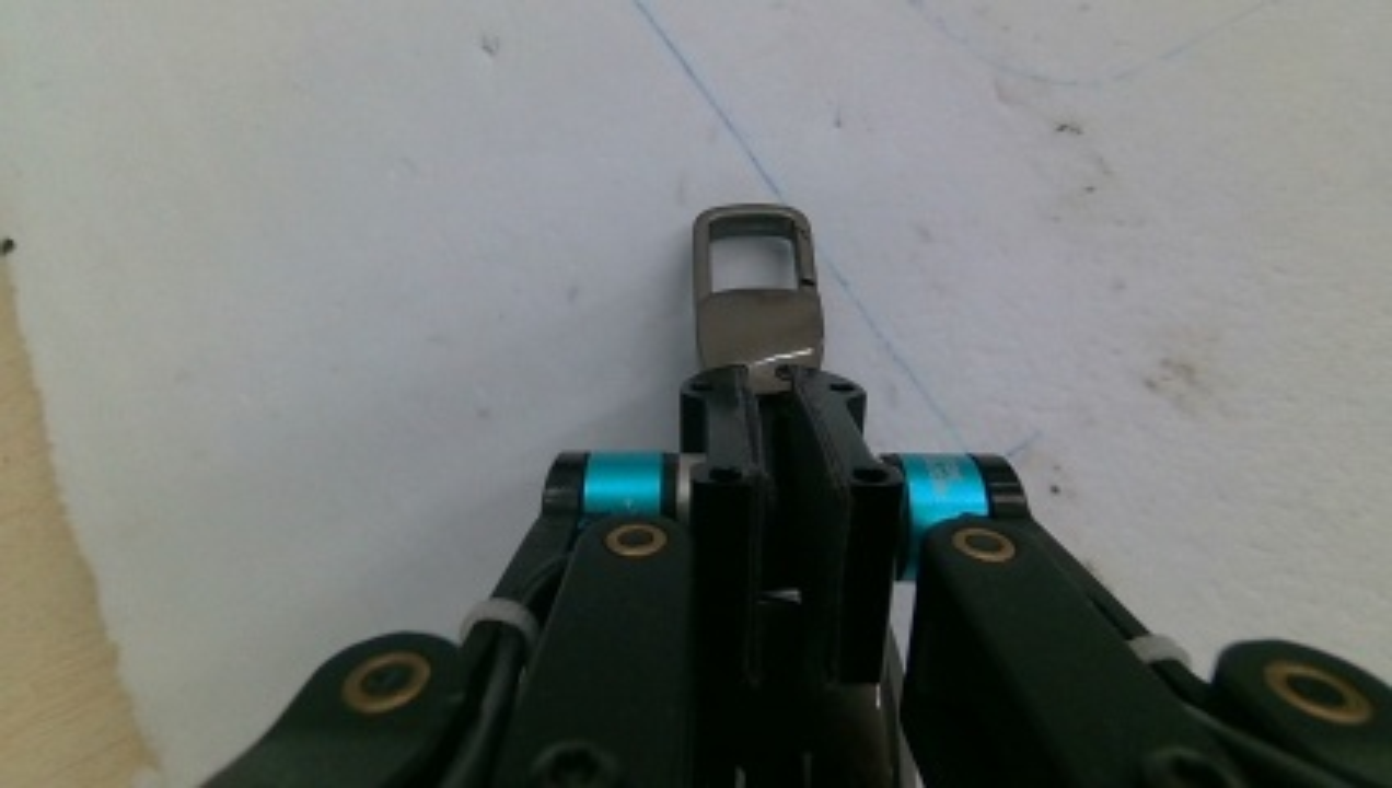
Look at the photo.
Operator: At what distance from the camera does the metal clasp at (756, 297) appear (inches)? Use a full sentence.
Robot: Relative to the camera, the metal clasp at (756, 297) sits at a depth of 4.0 inches.
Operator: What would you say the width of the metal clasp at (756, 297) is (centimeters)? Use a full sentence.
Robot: The width across the metal clasp at (756, 297) works out to 1.7 centimeters.
